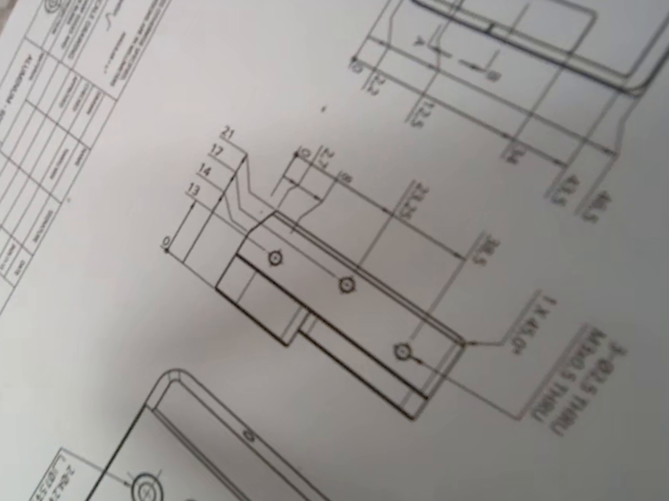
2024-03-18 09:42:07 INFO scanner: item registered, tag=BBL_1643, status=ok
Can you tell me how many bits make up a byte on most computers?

Eight bits

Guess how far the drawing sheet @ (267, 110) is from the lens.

about 0.12 m

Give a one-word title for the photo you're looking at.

Blueprint

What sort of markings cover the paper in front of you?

Dark printed lines and numbers

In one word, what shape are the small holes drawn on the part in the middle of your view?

Round

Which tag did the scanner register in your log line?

BBL_1643

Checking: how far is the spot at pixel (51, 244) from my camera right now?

about 0.12 m

